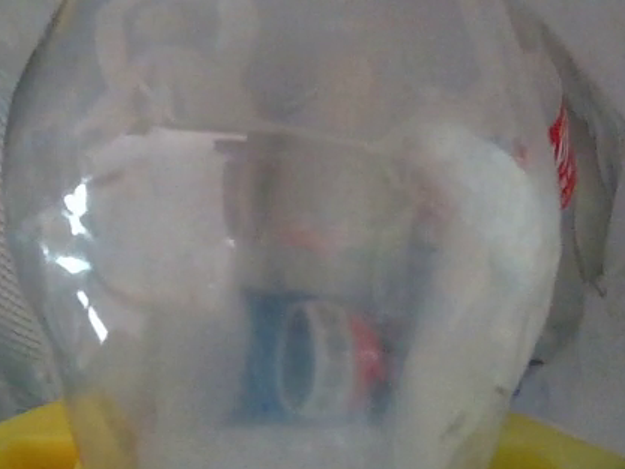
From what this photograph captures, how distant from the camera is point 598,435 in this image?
0.298 meters

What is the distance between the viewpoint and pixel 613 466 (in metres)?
0.070

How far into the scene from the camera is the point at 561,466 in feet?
0.237

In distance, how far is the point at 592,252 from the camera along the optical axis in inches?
12.94

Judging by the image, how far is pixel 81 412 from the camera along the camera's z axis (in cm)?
7.8

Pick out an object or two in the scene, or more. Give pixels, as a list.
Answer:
- blue-labelled bottle (309,363)
- green-capped bottle (167,168)

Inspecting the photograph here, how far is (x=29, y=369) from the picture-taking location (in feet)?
0.670
